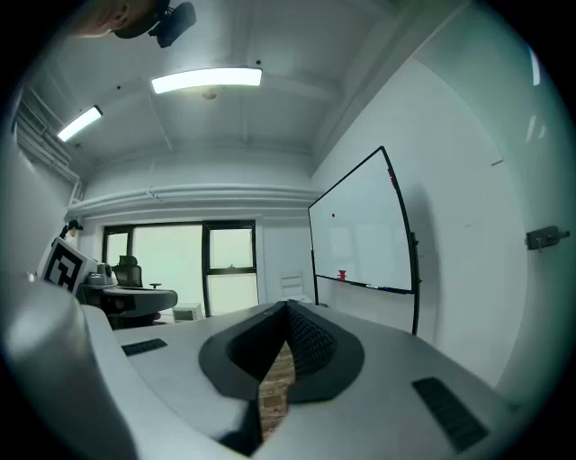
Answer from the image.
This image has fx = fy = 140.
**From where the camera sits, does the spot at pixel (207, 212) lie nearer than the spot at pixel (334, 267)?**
No

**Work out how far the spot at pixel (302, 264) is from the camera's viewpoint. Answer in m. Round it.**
2.3

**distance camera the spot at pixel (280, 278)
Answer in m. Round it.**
2.1

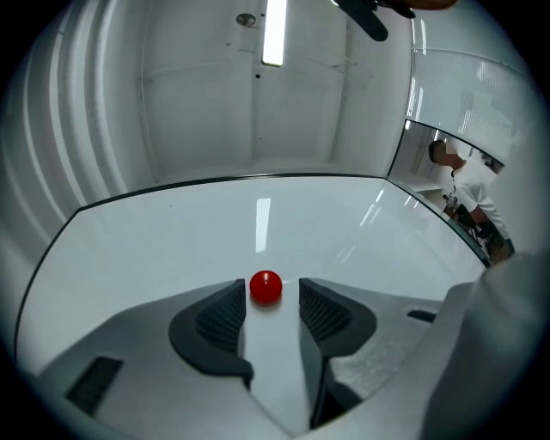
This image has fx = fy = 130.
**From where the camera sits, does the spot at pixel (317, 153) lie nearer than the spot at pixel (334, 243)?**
No

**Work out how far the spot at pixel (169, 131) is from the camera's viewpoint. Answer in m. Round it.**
1.2

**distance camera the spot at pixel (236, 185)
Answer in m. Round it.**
0.3

